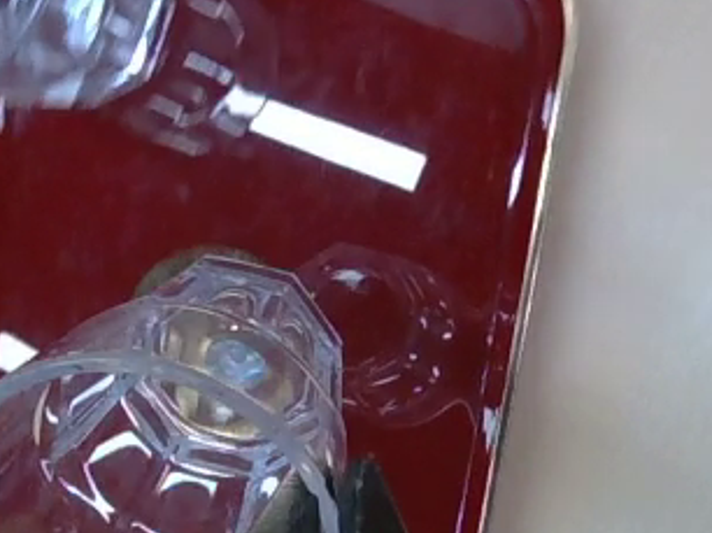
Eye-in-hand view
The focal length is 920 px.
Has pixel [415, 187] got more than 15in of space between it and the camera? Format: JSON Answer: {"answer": false}
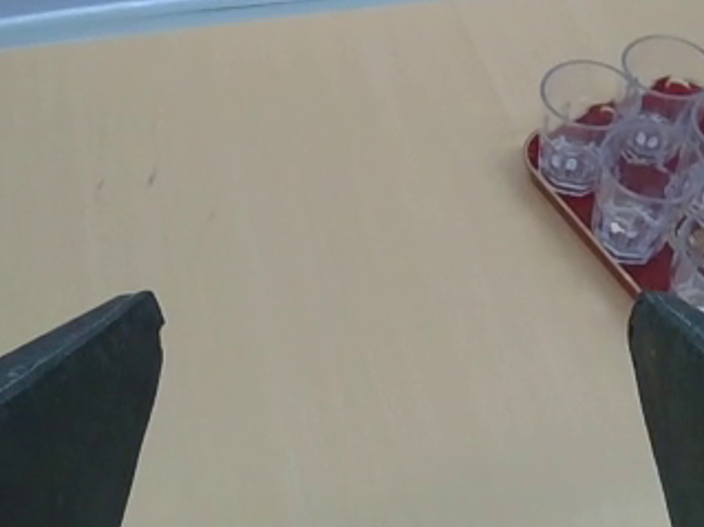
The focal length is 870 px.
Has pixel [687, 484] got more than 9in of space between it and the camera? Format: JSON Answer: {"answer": false}
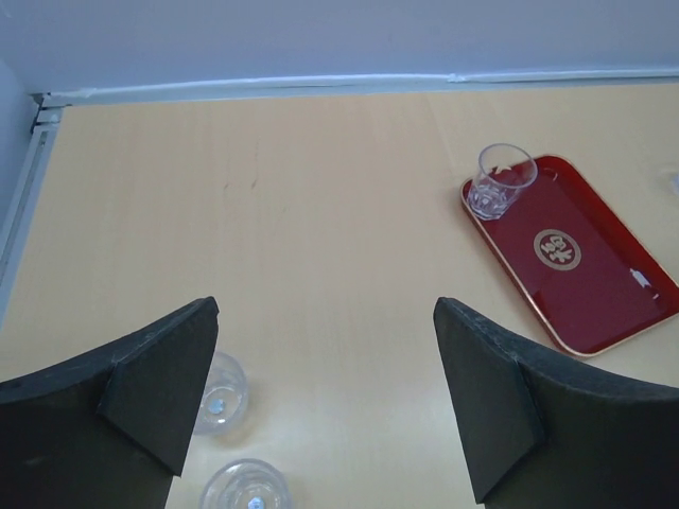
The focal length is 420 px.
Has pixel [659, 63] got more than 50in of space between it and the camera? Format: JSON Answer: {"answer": false}
